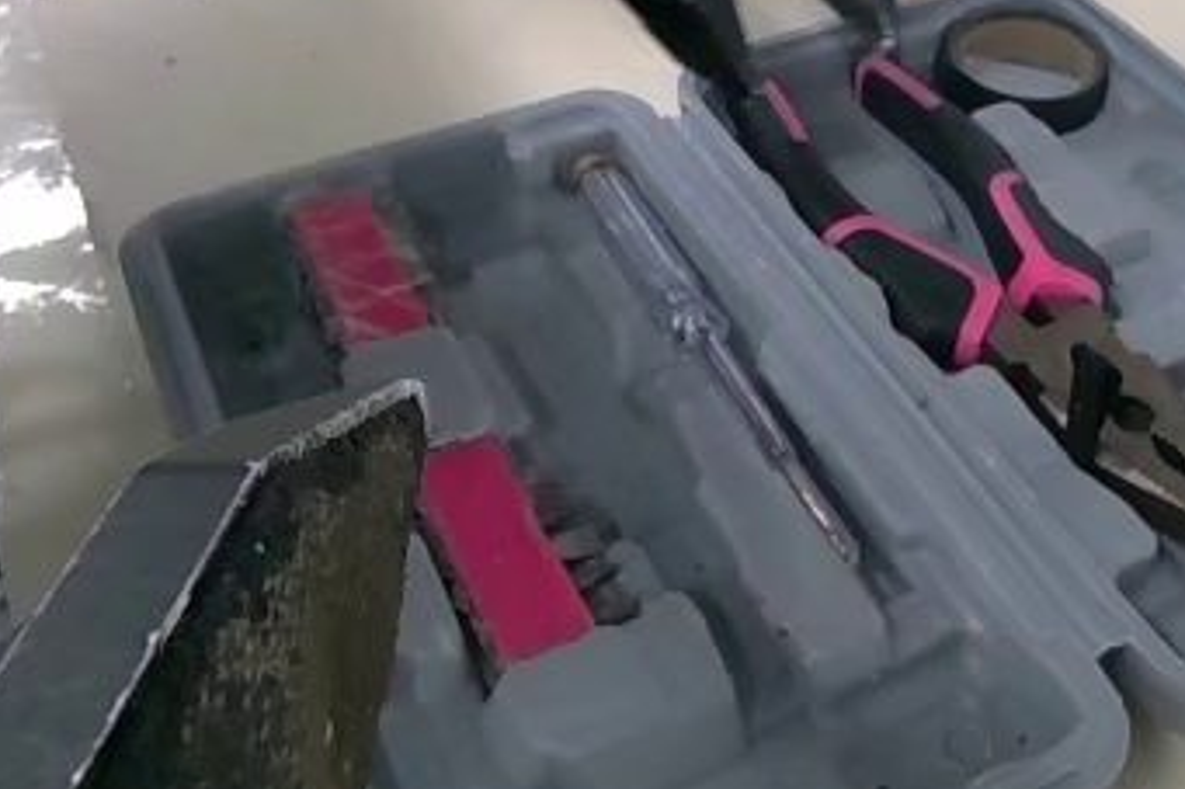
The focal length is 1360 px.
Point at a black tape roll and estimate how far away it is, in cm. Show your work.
Pixel: (995, 36)
Edge pixels: (938, 47), (1108, 84)
Span in the image = √((1108 − 938)² + (84 − 47)²) = 174 px
Physical span ≈ 4.3 cm
Distance = focal length × physical span / span in the image = 1360 × 4.3 / 174 = 33.6 cm
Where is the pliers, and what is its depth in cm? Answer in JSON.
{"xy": [1033, 321], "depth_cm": 27.8}
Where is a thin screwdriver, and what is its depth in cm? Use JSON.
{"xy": [634, 234], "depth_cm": 29.4}
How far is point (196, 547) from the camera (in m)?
0.066
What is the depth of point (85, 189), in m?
0.330
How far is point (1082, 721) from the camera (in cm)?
20.8
